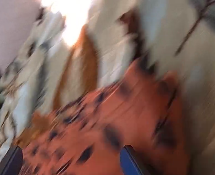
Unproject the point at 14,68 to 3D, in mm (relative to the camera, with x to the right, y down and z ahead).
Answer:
(-284, -64, 466)

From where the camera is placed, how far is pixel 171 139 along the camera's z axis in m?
0.099

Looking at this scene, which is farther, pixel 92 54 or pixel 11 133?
pixel 11 133

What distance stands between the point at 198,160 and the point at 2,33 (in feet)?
1.690

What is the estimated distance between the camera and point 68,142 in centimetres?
18.1

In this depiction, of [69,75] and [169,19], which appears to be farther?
[69,75]

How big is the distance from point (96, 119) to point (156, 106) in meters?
0.062

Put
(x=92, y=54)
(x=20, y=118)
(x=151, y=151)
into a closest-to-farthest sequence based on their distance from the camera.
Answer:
1. (x=151, y=151)
2. (x=92, y=54)
3. (x=20, y=118)

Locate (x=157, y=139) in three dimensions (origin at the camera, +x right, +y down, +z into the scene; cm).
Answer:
(3.3, 3.2, 10.3)

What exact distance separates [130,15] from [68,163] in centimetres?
16.9

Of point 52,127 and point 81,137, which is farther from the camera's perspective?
point 52,127

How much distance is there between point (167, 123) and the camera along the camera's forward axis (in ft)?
0.342

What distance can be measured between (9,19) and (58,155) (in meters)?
0.390

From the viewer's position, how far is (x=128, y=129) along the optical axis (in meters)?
0.124

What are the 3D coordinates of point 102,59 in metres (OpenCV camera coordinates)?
(-0.006, -0.033, 0.206)

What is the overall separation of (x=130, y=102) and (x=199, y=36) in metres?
0.081

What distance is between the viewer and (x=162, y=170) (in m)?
0.093

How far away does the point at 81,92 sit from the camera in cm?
22.2

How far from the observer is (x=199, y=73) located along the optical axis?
11.7 cm

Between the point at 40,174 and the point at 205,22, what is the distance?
261mm

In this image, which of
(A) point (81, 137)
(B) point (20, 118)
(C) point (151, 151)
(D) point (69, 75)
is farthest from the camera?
(B) point (20, 118)

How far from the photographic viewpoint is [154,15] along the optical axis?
153 millimetres

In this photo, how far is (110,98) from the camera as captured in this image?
5.66 inches
